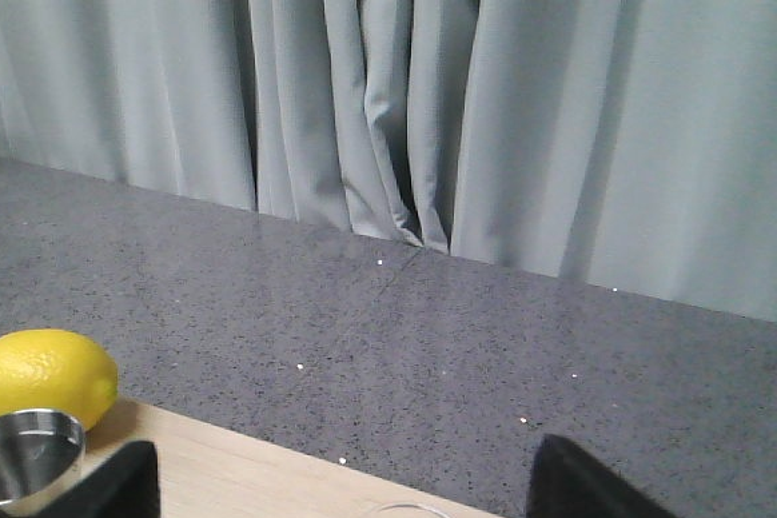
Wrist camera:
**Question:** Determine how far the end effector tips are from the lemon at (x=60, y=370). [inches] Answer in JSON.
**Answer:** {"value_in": 11.3}

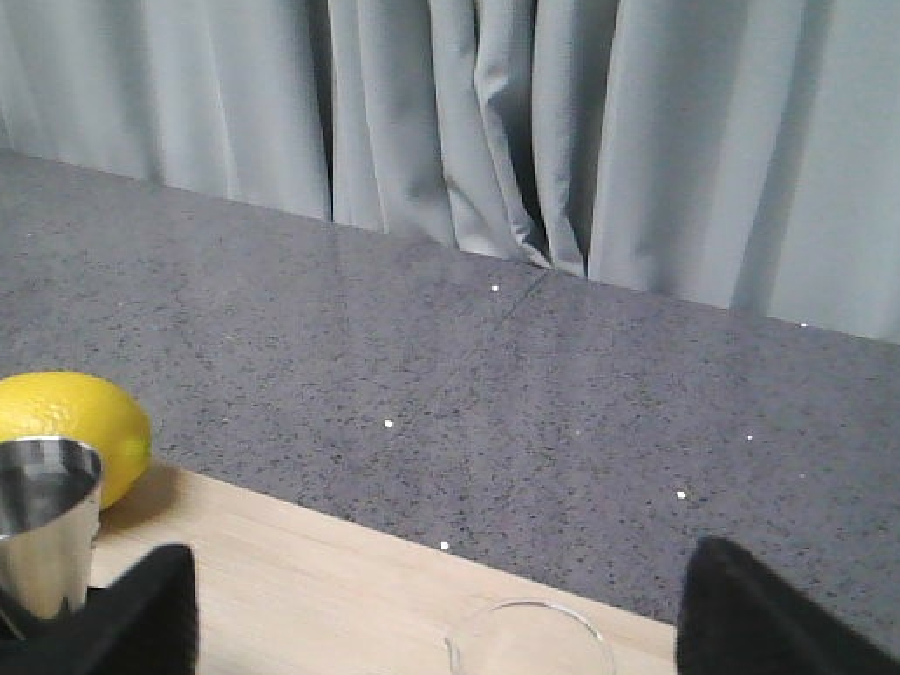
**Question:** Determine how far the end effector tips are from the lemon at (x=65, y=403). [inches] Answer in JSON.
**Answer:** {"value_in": 11.5}

